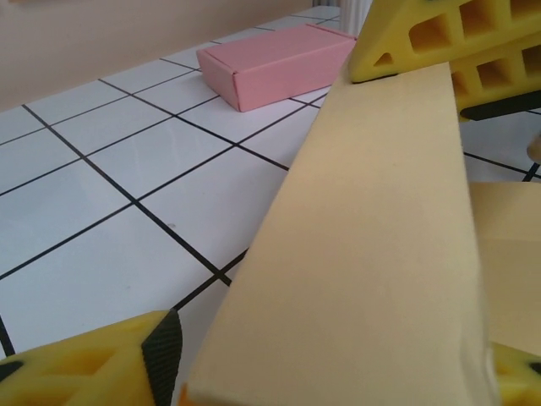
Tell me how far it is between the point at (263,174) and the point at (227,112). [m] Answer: 0.120m
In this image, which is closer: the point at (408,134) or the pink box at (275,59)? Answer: The point at (408,134)
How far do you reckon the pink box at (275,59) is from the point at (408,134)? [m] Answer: 0.286m
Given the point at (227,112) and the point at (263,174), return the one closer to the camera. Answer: The point at (263,174)
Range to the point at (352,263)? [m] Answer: 0.059m
